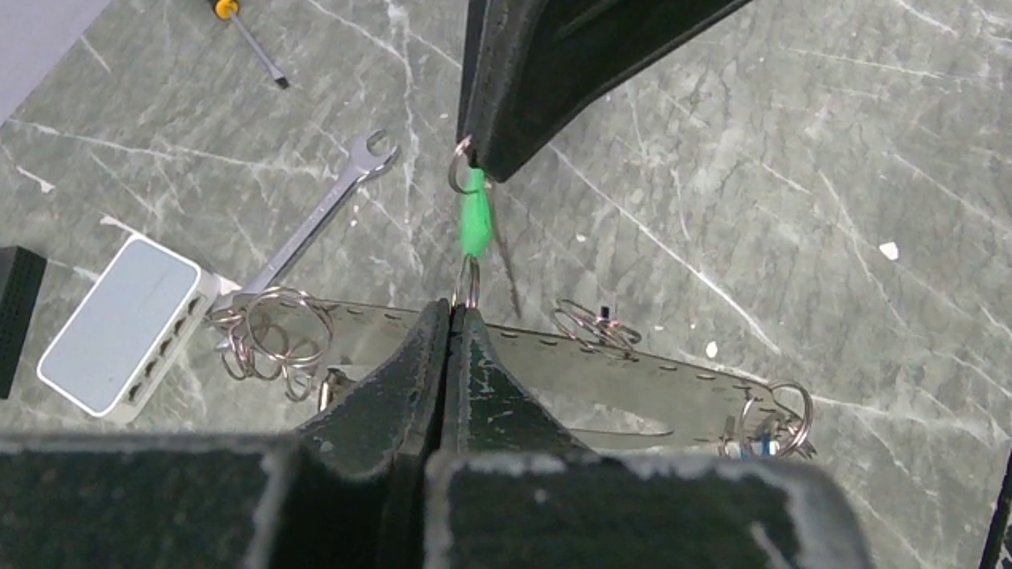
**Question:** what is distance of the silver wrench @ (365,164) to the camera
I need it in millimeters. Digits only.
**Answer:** 452

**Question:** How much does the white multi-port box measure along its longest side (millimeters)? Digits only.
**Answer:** 104

